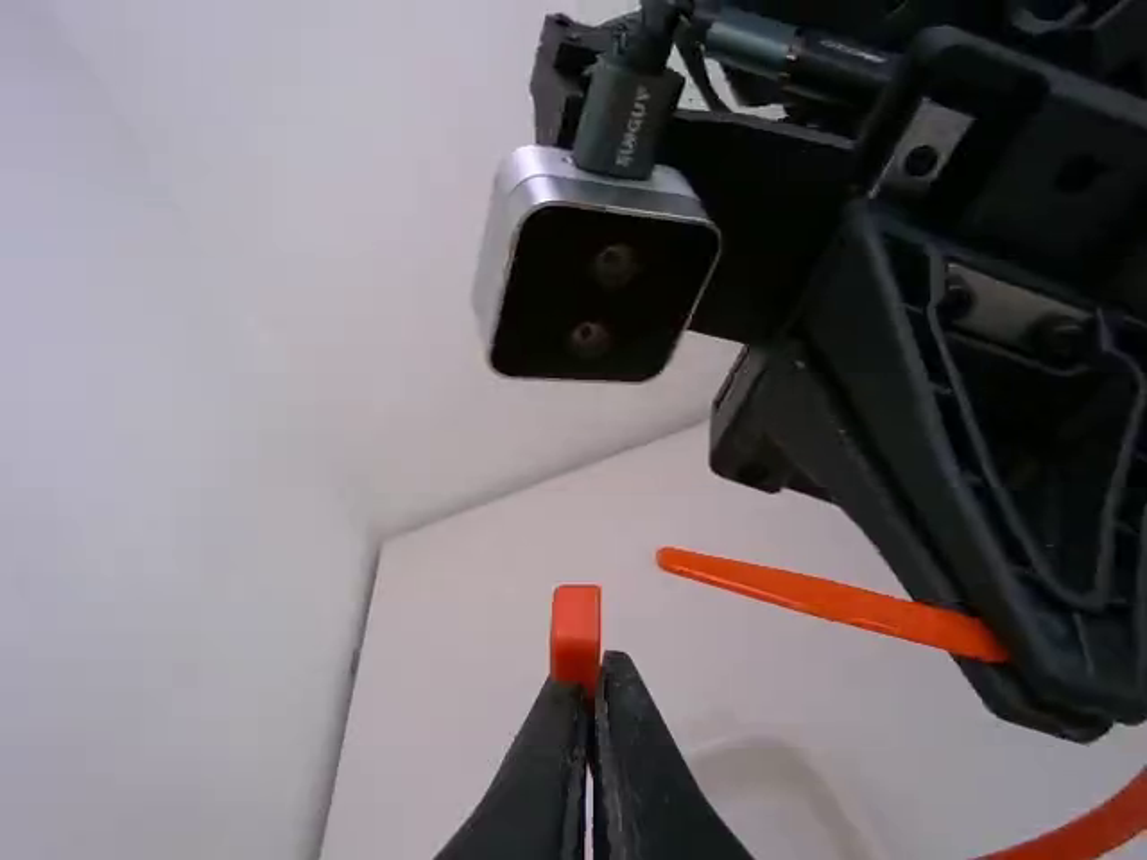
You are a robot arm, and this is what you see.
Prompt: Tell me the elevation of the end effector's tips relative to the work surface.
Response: 38.8 cm.

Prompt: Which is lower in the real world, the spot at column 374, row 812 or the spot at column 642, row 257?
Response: The spot at column 374, row 812.

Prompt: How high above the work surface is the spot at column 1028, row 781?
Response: 0.0 cm.

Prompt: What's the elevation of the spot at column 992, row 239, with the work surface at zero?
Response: 40.9 cm.

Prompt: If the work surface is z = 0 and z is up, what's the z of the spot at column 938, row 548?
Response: 38.4 cm.

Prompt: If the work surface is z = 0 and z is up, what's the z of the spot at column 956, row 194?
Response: 41.7 cm.

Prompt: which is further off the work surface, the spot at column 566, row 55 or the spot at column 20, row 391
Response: The spot at column 566, row 55.

